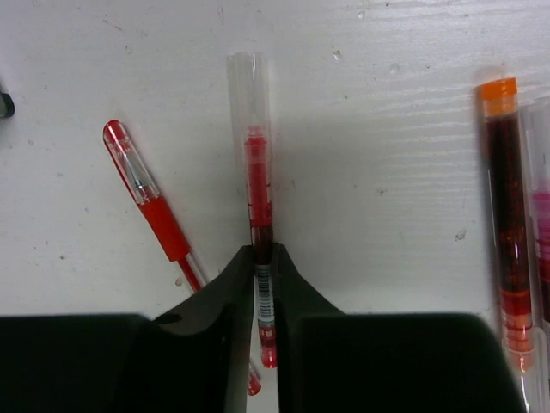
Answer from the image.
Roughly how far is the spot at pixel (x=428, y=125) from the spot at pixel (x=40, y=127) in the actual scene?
6.6 inches

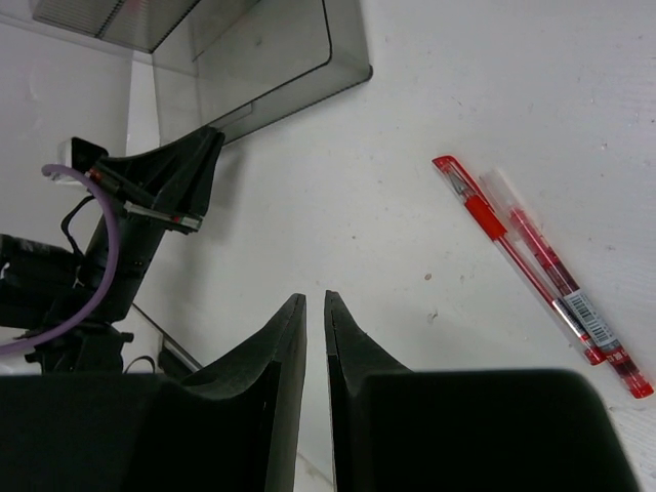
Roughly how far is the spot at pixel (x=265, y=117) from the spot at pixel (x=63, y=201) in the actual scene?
16.4 inches

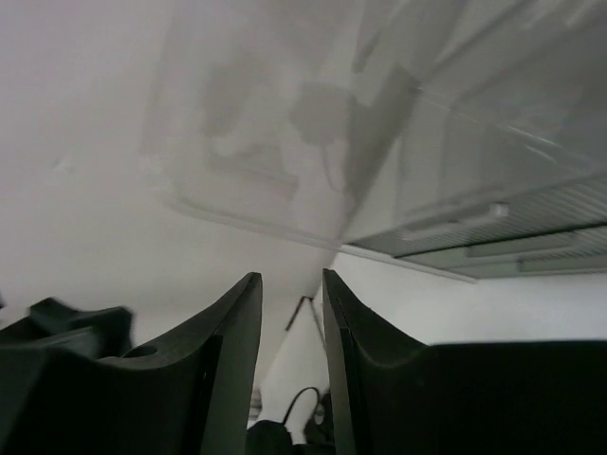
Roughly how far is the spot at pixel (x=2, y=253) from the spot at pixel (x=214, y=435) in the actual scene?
25.1 inches

